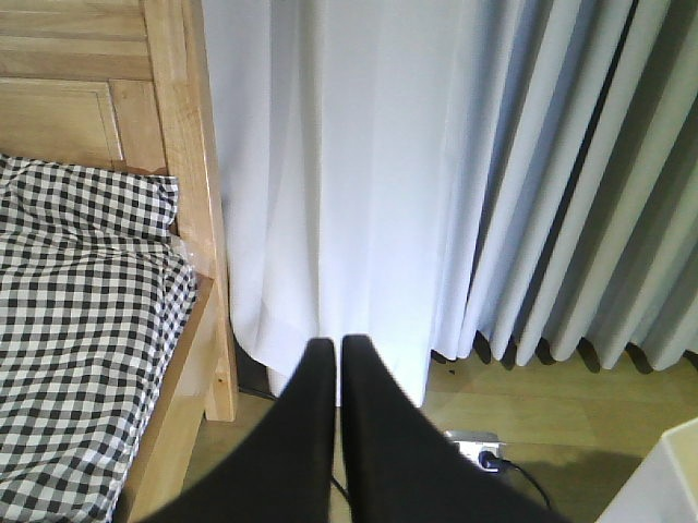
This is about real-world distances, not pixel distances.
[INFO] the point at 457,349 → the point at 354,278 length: 43.8 cm.
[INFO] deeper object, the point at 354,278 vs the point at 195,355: The point at 354,278.
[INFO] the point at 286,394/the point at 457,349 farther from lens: The point at 457,349.
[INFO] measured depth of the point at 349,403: 9.4 cm.
